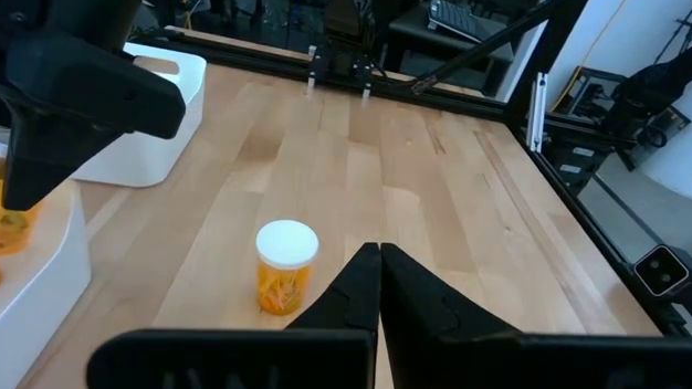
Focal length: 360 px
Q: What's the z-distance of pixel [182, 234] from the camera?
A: Around 33.1 centimetres.
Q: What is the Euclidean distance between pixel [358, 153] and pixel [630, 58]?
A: Around 379.3 centimetres.
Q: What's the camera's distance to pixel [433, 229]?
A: Around 41.5 centimetres.
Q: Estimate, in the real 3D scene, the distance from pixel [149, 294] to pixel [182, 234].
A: Around 6.9 centimetres.
